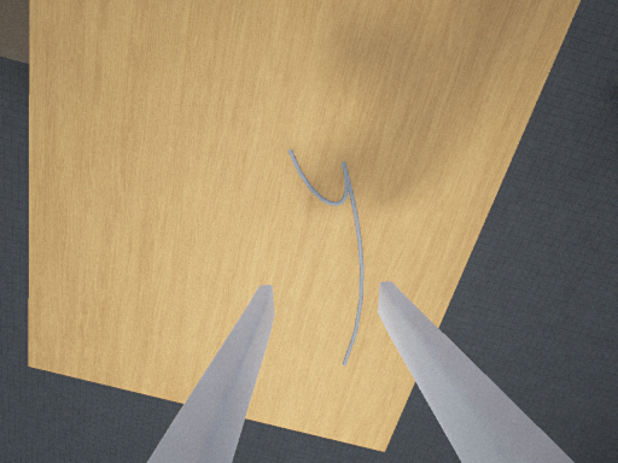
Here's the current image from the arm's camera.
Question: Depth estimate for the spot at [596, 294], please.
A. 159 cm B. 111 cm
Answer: B

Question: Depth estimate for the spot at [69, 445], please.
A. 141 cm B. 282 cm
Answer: A

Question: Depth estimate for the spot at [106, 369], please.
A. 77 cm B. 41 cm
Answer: B

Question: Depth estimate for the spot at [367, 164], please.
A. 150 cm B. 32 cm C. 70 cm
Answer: B

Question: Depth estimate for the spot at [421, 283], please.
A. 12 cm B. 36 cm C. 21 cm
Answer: B

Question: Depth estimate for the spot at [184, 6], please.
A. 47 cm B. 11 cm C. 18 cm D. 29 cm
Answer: D

